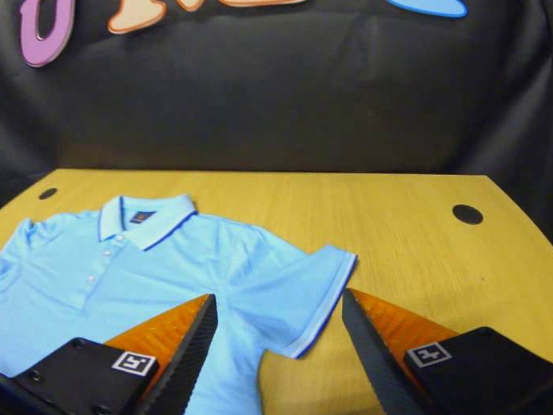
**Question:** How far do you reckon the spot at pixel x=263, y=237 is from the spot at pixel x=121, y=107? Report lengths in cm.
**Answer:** 38.5 cm

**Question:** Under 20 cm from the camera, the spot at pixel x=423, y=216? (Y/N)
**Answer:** N

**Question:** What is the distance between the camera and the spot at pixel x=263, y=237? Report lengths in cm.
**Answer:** 32.4 cm

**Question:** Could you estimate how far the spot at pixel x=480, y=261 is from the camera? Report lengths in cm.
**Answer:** 24.1 cm

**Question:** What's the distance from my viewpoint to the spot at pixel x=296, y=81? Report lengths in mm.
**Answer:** 363 mm

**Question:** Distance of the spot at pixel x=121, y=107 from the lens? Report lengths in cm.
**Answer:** 39.1 cm

